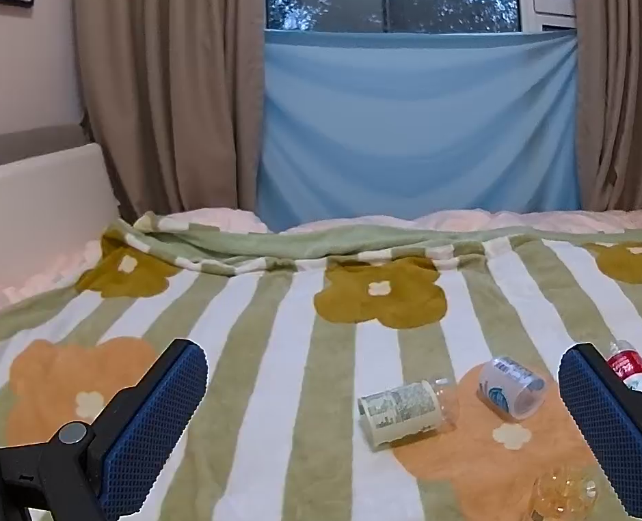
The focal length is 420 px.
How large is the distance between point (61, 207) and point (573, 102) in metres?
1.57

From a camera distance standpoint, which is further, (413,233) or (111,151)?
(111,151)

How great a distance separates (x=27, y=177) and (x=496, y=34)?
4.617 ft

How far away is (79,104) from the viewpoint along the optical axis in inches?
44.78

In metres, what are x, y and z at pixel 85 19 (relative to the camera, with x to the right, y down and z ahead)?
(-0.764, -0.710, 1.001)

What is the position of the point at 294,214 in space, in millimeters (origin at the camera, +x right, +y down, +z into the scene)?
(-88, -148, 1368)

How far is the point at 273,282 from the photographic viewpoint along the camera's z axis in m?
0.83

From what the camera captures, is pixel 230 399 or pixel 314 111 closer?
pixel 230 399

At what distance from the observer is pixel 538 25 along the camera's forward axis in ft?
3.58

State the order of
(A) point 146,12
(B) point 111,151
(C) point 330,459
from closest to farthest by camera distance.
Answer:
(C) point 330,459 → (A) point 146,12 → (B) point 111,151

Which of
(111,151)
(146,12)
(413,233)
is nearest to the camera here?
(413,233)

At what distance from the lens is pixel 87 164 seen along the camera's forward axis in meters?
1.05

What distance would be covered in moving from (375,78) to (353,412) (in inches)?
40.35

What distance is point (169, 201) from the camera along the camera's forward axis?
46.69 inches

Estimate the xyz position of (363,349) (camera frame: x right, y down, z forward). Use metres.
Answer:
(0.062, 0.136, 0.631)

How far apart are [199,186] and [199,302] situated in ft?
1.61

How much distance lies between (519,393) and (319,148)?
1.02 m

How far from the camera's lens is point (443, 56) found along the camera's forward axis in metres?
1.16

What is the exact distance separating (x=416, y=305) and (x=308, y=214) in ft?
2.33

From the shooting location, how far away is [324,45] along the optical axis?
117.3 cm

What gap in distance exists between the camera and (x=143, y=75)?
1092mm

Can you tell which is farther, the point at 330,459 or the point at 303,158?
the point at 303,158

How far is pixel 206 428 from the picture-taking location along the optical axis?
1.620 ft
